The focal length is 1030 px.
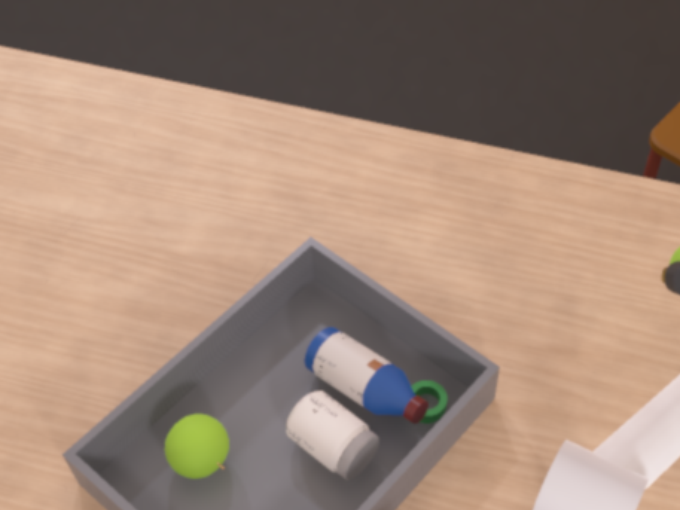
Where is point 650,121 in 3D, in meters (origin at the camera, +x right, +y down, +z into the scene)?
(0.855, -0.368, 2.789)

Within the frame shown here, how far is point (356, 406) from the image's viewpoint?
124.4cm

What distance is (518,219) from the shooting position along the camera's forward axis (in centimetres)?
141.5

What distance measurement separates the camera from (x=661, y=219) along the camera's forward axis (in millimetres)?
1405

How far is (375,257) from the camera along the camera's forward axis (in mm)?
1384

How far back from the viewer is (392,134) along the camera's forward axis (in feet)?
4.997

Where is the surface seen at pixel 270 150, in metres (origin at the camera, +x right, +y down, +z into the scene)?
(-0.102, -0.152, 1.512)

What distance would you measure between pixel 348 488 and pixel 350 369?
0.447 feet

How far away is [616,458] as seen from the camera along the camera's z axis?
74.9 cm

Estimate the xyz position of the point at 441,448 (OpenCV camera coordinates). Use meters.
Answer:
(0.116, 0.222, 1.176)

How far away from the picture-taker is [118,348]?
131.3 cm

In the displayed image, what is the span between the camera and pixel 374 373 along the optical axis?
1188 millimetres

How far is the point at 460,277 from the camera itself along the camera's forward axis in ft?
4.459
